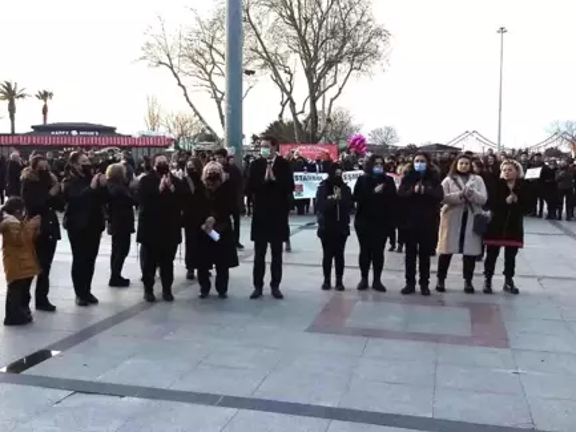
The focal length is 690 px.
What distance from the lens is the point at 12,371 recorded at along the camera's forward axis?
17.7ft

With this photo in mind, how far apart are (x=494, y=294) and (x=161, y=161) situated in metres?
4.43

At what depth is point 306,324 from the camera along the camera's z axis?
7066 millimetres

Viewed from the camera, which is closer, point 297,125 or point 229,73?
point 229,73

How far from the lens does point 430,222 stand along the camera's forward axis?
28.0 feet

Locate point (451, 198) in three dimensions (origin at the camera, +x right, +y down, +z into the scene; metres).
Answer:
(2.03, -0.22, 8.71)

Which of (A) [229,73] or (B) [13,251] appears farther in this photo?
(A) [229,73]

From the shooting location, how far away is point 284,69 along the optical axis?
42.7 metres

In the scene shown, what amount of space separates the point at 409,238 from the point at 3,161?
1674 cm

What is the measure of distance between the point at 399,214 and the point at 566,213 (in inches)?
528

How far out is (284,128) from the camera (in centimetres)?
5556

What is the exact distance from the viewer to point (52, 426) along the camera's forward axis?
14.1 ft

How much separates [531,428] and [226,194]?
493cm

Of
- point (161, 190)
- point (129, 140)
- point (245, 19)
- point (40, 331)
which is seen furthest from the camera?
point (129, 140)

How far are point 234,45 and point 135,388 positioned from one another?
10.6m

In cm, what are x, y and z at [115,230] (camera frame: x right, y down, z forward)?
(-220, 19, 871)

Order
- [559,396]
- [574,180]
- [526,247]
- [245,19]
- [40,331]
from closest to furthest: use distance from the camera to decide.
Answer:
[559,396], [40,331], [526,247], [574,180], [245,19]

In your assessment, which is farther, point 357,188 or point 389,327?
point 357,188

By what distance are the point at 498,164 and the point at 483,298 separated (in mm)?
9018

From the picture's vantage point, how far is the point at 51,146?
172 feet

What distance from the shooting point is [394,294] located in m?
8.69

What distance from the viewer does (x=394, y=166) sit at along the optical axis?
66.6ft

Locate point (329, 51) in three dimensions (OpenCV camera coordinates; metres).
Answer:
(2.48, -9.93, 41.54)
